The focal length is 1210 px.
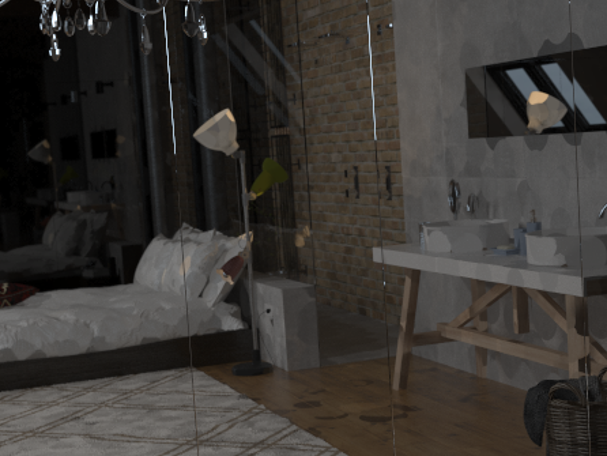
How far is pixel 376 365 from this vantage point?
3916 mm

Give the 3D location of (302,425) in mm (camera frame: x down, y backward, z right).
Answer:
(630, -3838, -2)

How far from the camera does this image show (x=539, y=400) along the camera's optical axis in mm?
4137

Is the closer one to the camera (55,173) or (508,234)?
(55,173)

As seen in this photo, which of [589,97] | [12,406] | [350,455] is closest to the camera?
[12,406]

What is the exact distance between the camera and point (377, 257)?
390cm

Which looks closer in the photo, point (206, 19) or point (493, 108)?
point (206, 19)

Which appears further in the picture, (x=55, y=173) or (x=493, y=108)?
(x=493, y=108)

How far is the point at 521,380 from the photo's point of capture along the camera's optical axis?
4.11 meters

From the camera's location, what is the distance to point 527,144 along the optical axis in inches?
160

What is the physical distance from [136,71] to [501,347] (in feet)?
5.02

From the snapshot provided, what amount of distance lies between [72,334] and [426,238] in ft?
3.90

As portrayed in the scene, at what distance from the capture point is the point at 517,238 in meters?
4.08

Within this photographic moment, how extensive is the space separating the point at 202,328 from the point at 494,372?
1040 millimetres

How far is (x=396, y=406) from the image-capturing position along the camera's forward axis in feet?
13.0

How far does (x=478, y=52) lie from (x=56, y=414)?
178cm

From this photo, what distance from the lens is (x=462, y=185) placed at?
3.99 meters

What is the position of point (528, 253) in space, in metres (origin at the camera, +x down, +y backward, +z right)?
(0.09, -4.10, 0.76)

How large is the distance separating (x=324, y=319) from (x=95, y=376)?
75cm

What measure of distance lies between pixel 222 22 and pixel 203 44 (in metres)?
0.09

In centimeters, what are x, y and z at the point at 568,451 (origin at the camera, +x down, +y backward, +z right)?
(78, -418, 92)

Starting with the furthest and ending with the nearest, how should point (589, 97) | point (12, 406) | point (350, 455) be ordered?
point (589, 97) → point (350, 455) → point (12, 406)

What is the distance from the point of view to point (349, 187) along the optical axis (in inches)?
152
